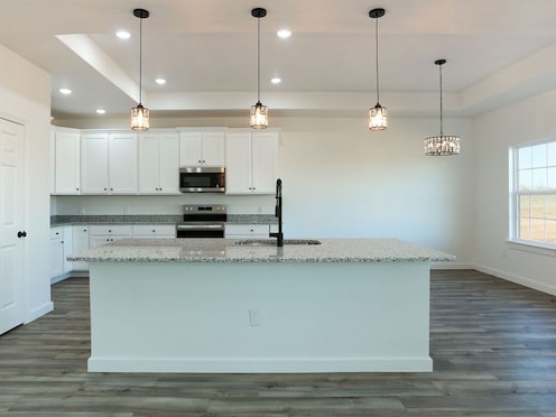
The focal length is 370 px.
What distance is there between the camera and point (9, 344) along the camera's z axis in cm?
301

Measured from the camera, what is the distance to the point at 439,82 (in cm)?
518

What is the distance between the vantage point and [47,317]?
369cm

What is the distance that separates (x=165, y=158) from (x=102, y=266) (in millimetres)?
3312

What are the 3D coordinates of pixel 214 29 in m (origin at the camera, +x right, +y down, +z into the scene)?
(-0.51, -1.44, 2.88)

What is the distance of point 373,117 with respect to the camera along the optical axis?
299cm

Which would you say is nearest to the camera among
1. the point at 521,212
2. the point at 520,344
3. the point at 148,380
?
the point at 148,380

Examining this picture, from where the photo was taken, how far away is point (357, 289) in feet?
8.75

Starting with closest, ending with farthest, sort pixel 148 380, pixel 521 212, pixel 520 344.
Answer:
1. pixel 148 380
2. pixel 520 344
3. pixel 521 212

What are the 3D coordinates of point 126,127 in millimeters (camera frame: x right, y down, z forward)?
(-2525, -1350, 5906)

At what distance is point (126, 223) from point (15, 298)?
2.20m

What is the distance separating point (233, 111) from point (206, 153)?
0.78m

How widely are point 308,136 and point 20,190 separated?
418 cm

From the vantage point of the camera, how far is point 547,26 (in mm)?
2925

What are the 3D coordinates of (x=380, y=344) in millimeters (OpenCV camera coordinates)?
(728, 973, 2683)

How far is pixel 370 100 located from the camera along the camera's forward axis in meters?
5.57

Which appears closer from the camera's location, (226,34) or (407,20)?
(407,20)

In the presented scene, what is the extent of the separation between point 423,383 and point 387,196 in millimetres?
4100

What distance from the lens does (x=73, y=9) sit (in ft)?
8.20

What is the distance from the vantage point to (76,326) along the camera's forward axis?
11.3ft

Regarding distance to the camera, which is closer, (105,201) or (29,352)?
(29,352)

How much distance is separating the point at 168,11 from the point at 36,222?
255 centimetres

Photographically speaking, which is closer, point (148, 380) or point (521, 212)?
point (148, 380)
